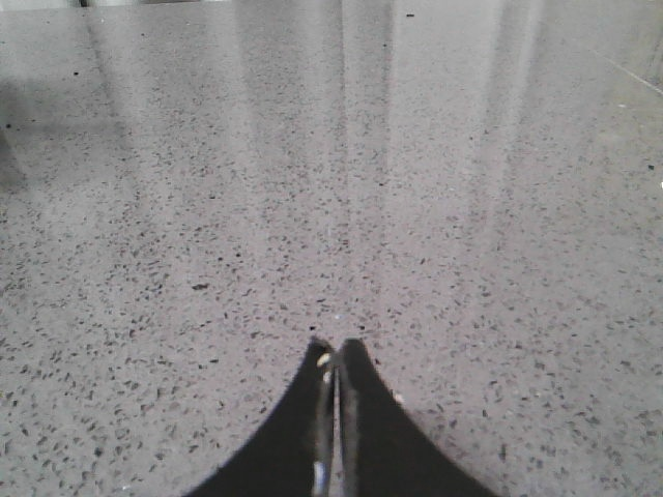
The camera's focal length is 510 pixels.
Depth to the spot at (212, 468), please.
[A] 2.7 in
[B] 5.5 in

B

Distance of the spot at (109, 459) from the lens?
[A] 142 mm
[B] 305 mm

A

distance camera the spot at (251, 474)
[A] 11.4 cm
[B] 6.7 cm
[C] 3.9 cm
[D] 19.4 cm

B

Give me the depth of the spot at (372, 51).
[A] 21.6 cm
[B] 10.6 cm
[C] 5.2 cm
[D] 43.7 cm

D

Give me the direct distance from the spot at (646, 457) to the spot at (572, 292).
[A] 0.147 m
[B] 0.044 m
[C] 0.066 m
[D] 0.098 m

C

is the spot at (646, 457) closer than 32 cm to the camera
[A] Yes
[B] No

A

